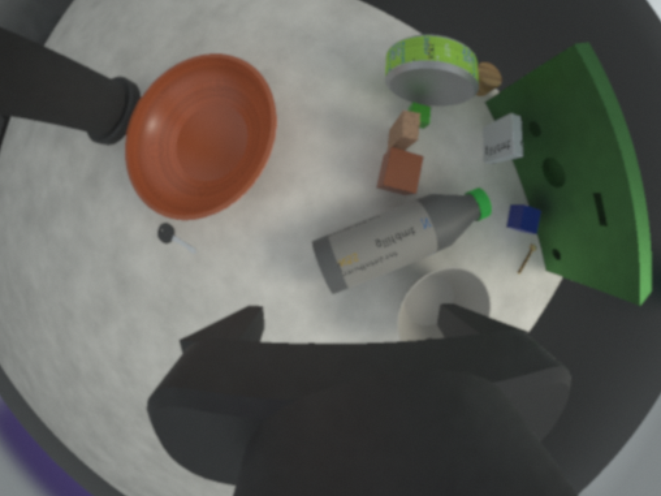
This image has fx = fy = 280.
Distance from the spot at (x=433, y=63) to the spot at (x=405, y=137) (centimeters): 6.5
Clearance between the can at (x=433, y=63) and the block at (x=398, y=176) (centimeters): 6.0
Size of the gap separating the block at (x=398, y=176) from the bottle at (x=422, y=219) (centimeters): 0.5
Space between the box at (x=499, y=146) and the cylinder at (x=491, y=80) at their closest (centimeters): 3.8
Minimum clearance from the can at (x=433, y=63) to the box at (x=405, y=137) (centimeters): 3.3
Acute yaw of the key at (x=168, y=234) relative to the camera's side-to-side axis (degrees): 29
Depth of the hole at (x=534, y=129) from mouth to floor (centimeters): 0.8
